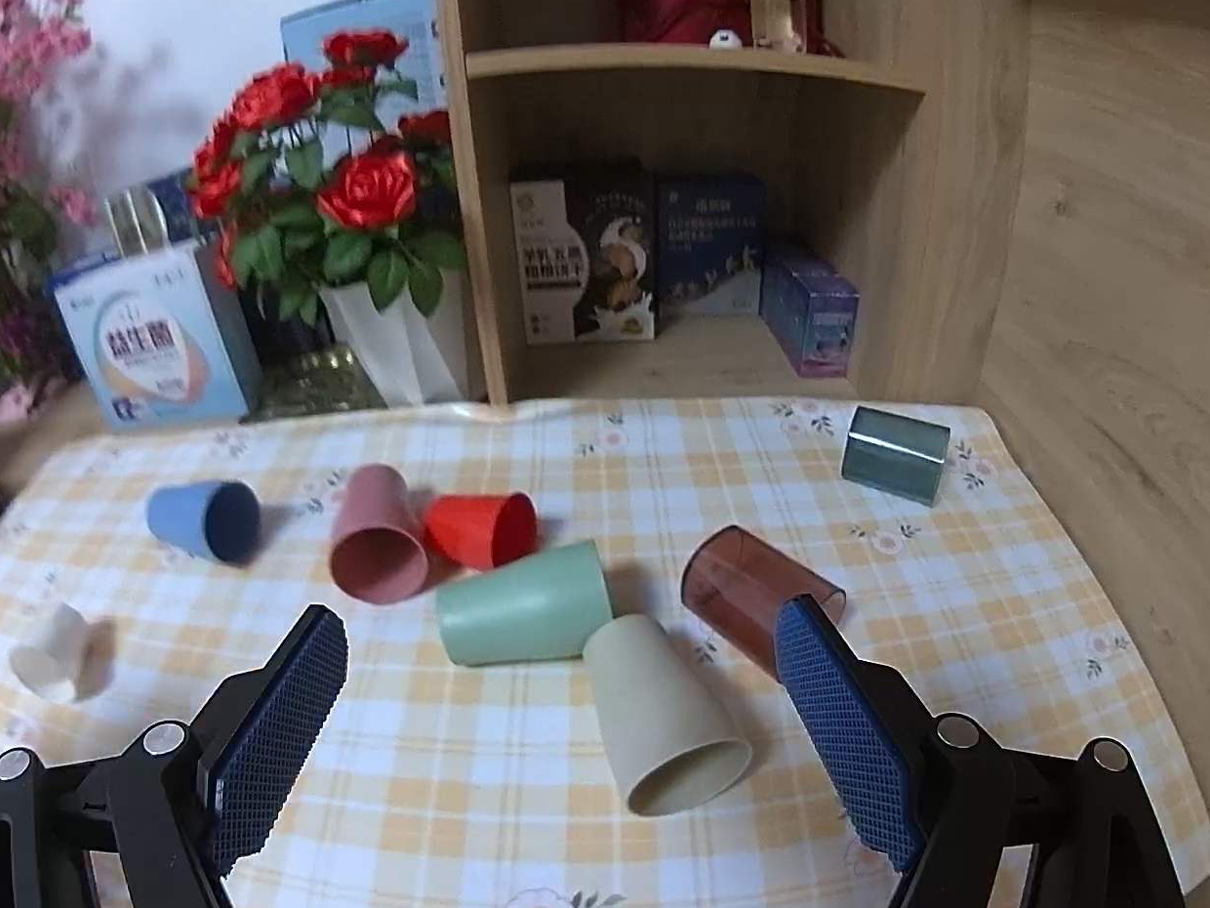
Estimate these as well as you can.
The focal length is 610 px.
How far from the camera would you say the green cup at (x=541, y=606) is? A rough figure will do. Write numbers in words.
thirty-five centimetres
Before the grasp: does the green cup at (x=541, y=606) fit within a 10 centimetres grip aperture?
yes
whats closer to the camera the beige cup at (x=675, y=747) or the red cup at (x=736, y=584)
the beige cup
